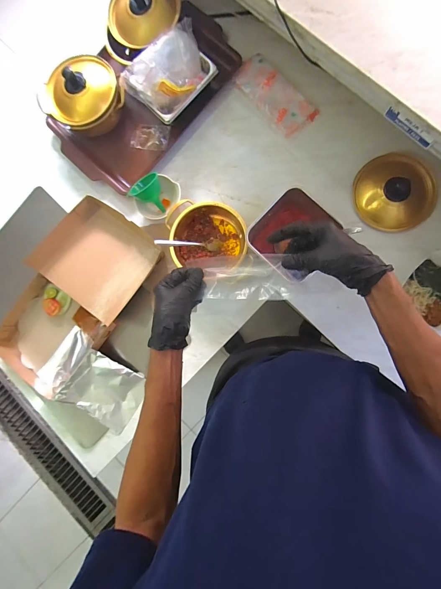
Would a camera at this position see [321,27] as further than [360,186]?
No

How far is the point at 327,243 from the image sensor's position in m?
0.395

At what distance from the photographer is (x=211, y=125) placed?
0.706 m

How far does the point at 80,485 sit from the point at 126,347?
1.329 meters

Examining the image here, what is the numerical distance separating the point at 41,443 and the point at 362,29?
6.889ft

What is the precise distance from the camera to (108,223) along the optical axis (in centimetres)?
70.3

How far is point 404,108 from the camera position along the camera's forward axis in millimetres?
458

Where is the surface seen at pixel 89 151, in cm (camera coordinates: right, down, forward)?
(-34.6, -37.7, 74.9)

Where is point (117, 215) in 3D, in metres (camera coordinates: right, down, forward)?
(-0.253, -0.195, 0.696)

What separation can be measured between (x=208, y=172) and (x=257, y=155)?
0.410 ft

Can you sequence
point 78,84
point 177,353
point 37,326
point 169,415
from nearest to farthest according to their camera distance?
1. point 169,415
2. point 177,353
3. point 78,84
4. point 37,326

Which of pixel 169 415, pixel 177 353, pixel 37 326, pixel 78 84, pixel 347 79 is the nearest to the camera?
pixel 169 415

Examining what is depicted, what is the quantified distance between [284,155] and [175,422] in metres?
0.622

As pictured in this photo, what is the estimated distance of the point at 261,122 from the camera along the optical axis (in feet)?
2.247

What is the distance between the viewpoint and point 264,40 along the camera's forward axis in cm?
70.3

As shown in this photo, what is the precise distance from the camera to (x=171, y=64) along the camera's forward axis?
0.651 metres

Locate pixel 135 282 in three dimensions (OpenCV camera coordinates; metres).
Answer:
(-0.213, -0.031, 0.708)

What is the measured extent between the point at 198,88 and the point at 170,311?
553 mm

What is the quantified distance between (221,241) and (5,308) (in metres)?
0.646

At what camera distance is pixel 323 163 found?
0.691 m

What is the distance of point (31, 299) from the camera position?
2.436 ft

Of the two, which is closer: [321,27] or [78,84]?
[321,27]

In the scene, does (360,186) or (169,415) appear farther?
(360,186)
